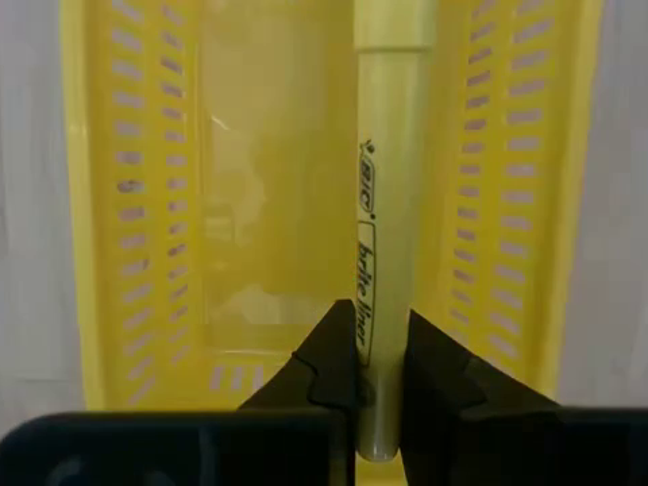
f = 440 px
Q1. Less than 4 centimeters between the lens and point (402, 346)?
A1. No.

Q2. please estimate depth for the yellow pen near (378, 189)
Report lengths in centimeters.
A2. 7.1 centimeters.

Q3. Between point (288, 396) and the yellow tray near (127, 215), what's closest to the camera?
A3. Point (288, 396).

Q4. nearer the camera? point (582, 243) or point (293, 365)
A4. Point (293, 365).

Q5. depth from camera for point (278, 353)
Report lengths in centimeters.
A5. 16.7 centimeters.

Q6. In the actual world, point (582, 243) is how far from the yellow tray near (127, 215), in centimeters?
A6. 16.6 centimeters.

